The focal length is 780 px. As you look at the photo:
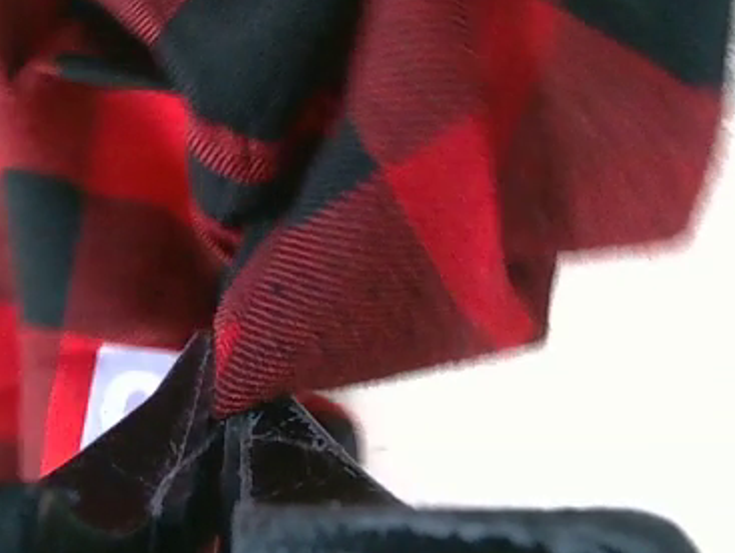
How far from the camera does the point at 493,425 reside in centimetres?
31.3

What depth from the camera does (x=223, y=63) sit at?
11.5 centimetres

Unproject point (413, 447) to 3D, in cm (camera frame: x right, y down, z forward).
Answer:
(1.7, 6.8, 32.1)

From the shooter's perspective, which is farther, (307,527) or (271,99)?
(271,99)

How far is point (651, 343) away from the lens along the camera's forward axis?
295 mm

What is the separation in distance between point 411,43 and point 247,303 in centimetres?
4.1

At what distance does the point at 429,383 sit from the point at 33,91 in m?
0.204

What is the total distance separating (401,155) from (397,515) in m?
0.073

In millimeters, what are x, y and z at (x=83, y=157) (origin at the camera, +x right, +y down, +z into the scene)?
(-60, -25, 158)

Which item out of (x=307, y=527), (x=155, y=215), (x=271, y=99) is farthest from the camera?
(x=155, y=215)

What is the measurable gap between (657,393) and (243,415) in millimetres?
234

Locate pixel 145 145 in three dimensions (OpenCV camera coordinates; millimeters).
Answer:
(-48, -28, 162)

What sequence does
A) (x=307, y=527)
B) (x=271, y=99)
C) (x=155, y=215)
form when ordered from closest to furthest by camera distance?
(x=307, y=527) < (x=271, y=99) < (x=155, y=215)

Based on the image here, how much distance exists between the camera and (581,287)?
0.294m

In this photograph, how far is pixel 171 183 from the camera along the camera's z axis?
0.166 metres

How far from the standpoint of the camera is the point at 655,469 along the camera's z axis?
30.7 cm

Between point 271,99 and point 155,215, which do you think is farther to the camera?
point 155,215

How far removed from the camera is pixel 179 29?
0.118 m

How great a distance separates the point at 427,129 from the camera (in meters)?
0.103

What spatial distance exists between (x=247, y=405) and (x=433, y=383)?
0.214 metres

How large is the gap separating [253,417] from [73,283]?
0.245 ft

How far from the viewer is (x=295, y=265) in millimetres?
103
